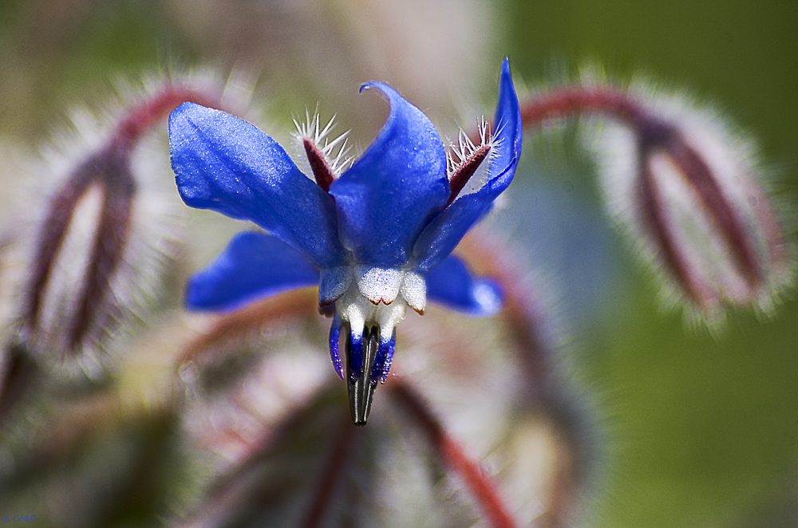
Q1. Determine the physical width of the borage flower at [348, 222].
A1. 2.0 cm

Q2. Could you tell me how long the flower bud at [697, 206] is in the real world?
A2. 1.7 cm

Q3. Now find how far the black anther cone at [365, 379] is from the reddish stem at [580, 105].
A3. 2.9 cm

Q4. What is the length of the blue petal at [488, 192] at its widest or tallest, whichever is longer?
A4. 1.3 cm

